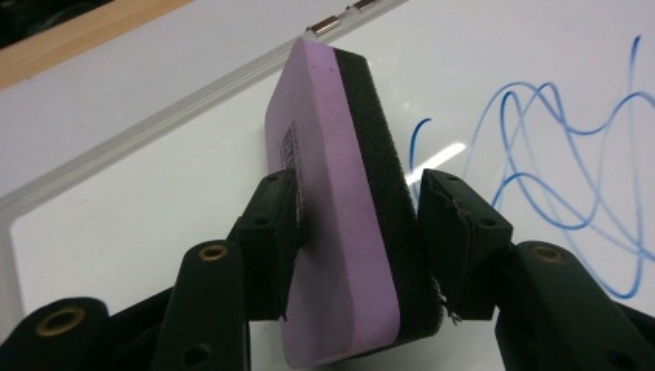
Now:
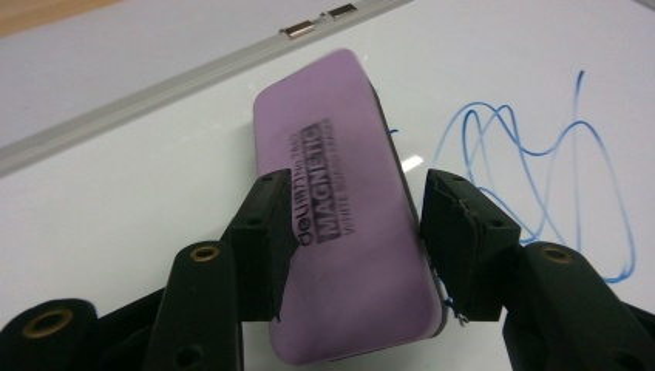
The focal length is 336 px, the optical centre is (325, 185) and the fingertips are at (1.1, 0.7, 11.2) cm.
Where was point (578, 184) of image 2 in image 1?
[637, 163]
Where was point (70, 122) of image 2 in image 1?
[119, 136]
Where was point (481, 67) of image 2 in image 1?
[519, 44]
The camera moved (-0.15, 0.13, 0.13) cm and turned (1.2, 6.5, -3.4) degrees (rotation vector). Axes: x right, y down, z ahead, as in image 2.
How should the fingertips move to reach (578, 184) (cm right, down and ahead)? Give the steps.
Same point in image 1: (637, 163)
Lens distortion: small
Corrected for the turn = (637, 163) rotated by (-1.2, -6.5, 3.4) degrees = (573, 188)
Shift in x = 573 - 578 = -5 px, too small to triangulate
Depth ≈ 16.1 cm
Right of the camera ≈ 12.3 cm
Down from the camera ≈ 0.0 cm
From the fingertips = (right, down, depth) - fingertips = (12.3, 0.0, 16.1) - (1.1, 0.7, 11.2) = (11.2, -0.7, 4.9) cm
If I closed now, would that point be between the fingertips? no
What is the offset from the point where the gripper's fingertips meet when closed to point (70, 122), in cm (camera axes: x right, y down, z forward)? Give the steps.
Same point in image 1: (119, 136)
Lens distortion: small
Corrected for the turn = (119, 136) rotated by (-1.2, -6.5, 3.4) degrees = (67, 125)
Shift in x = 67 - 70 = -3 px, too small to triangulate
Depth ≈ 17.2 cm
Right of the camera ≈ -13.3 cm
Down from the camera ≈ -3.2 cm
From the fingertips = (right, down, depth) - fingertips = (-13.3, -3.2, 17.2) - (1.1, 0.7, 11.2) = (-14.4, -3.9, 6.0) cm
If I closed now, would that point be between the fingertips? no
